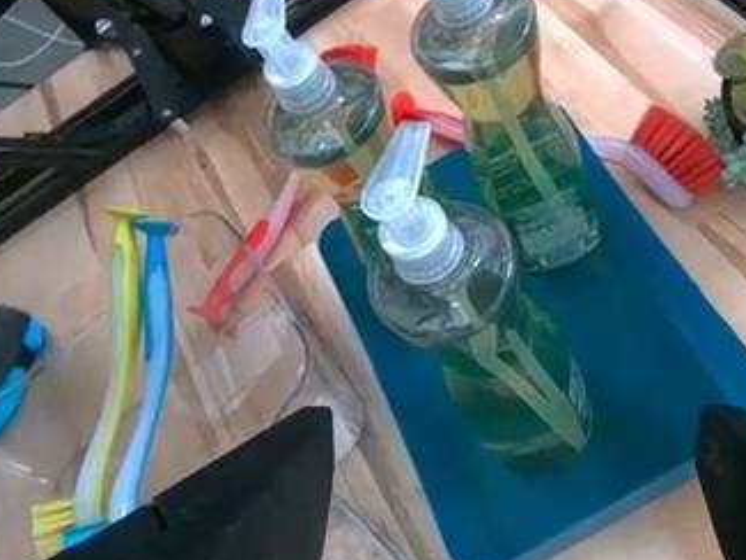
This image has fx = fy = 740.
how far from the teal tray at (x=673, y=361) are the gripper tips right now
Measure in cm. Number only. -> 36.3
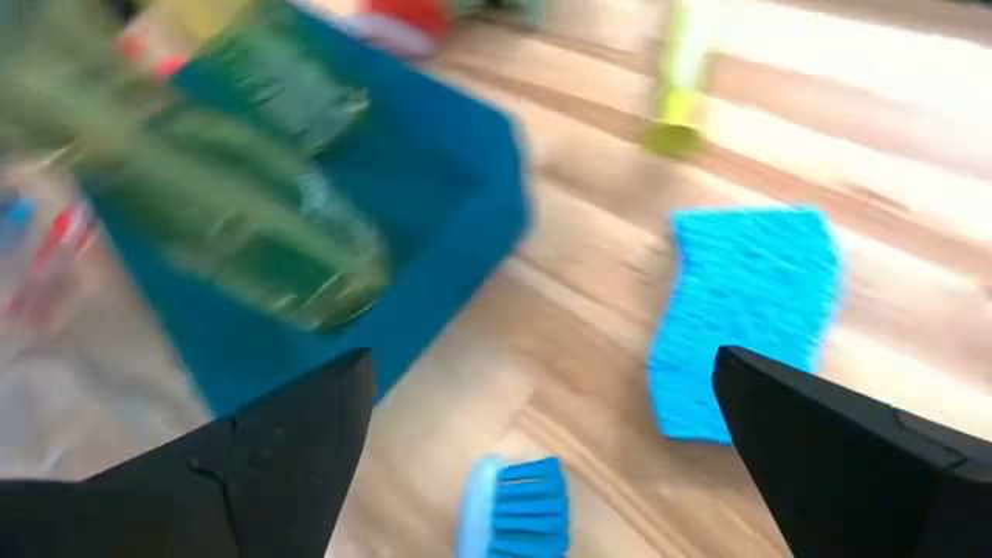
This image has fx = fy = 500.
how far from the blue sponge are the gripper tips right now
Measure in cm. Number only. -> 13.8
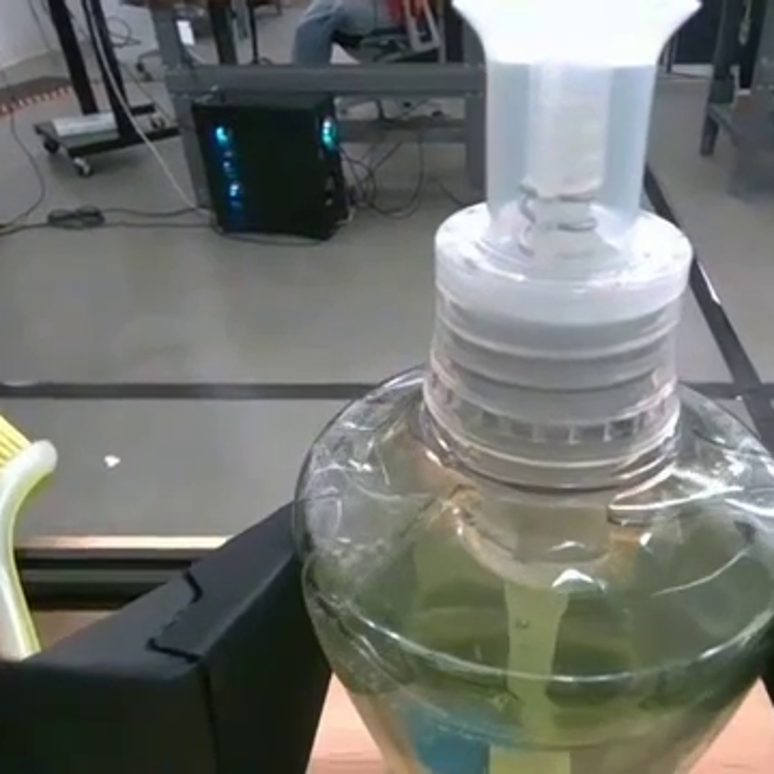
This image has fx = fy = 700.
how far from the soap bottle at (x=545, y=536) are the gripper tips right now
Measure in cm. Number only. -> 3.7
